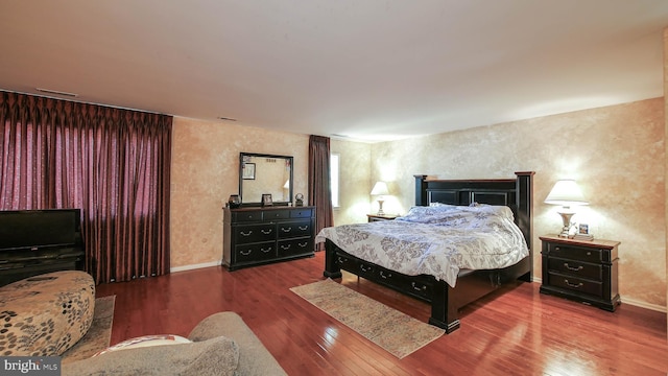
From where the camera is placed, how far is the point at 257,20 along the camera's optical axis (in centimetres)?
183

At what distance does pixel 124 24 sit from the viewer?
1891mm

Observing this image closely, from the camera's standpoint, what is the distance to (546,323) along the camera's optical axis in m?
2.93

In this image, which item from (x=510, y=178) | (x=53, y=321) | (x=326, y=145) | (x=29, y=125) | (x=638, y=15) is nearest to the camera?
(x=638, y=15)

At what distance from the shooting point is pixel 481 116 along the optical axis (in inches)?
165

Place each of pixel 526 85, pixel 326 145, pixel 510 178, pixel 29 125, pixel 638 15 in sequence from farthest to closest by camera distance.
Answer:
pixel 326 145
pixel 510 178
pixel 29 125
pixel 526 85
pixel 638 15

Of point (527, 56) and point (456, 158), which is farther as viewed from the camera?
point (456, 158)

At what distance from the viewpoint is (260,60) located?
2.39m

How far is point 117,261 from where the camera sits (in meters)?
4.00

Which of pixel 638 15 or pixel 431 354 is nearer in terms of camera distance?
pixel 638 15

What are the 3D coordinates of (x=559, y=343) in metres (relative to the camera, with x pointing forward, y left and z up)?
(2.56, -2.00, -1.37)

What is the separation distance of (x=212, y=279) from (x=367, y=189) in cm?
398

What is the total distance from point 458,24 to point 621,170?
326 cm

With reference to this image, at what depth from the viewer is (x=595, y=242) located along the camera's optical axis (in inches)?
134

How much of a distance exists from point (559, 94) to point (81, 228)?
5.98 meters

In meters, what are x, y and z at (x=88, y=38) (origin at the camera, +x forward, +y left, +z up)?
(2.07, 1.76, 1.07)

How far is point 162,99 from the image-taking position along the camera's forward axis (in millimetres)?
3562

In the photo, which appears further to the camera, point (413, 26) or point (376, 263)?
point (376, 263)

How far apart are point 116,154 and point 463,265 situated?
4601mm

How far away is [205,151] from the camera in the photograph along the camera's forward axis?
4766mm

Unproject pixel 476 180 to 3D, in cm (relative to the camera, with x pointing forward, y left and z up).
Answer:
(479, -236, 13)

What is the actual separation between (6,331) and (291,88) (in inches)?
116

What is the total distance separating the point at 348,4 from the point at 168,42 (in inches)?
53.6
